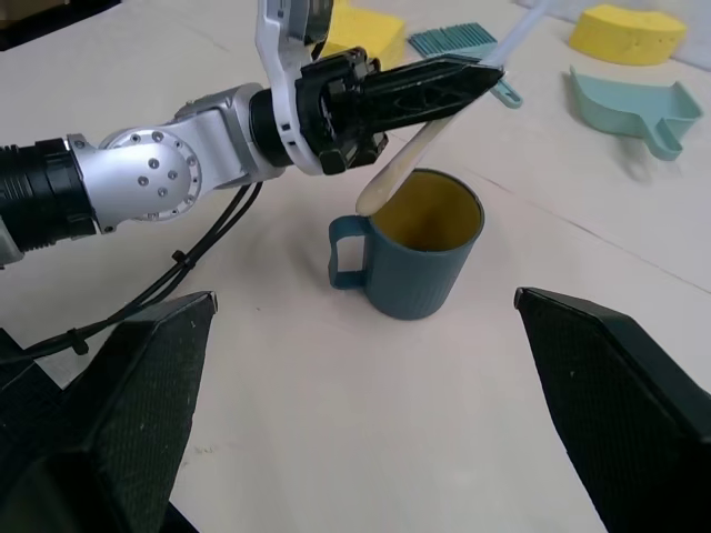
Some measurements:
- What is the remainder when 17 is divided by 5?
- The remainder is 2.
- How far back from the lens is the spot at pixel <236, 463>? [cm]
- 28.1cm
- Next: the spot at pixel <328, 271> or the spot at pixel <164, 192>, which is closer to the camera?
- The spot at pixel <164, 192>
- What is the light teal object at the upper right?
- It looks like a small dustpan.
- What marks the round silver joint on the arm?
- A ring of small round screws or holes
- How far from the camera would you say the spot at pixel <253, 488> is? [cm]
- 27.3cm
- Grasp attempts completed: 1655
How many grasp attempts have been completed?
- 1655 grasp attempts have been completed.
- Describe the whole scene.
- A silver and black robot arm holds a pale stick-like utensil over a dark blue mug on a whitish surface. Yellow sponge-like blocks, a teal brush and a teal dustpan lie behind it. Two dark gripper fingers reach in from the lower corners.
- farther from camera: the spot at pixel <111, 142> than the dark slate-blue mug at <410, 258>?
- No
